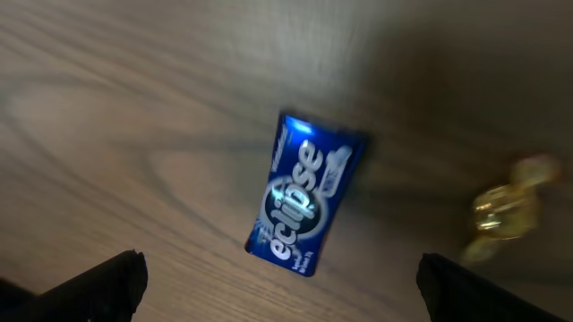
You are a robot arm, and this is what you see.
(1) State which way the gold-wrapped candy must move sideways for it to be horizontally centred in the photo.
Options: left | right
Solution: left
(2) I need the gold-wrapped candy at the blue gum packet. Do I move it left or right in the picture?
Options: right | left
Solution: left
